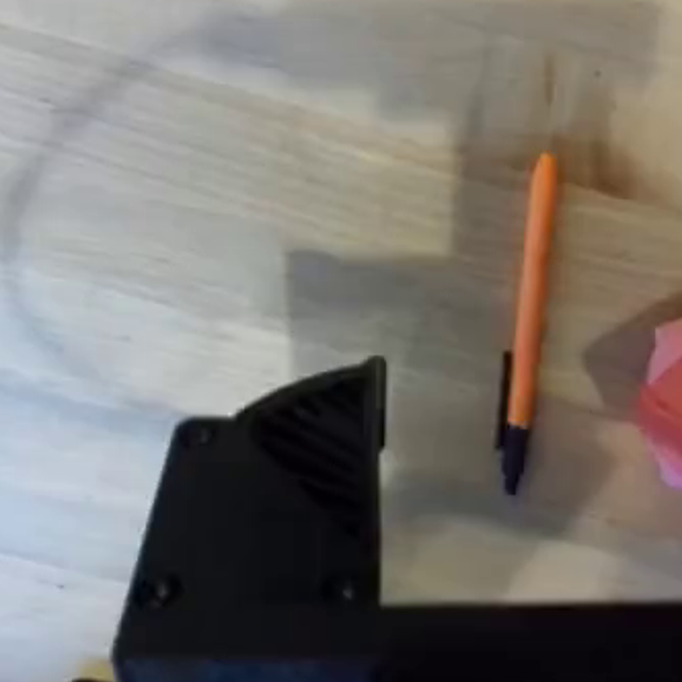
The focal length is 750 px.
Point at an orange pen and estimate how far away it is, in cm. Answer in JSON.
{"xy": [526, 307], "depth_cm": 31.2}
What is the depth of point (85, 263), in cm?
31.3
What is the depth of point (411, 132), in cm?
30.2
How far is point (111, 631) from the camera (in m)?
0.351
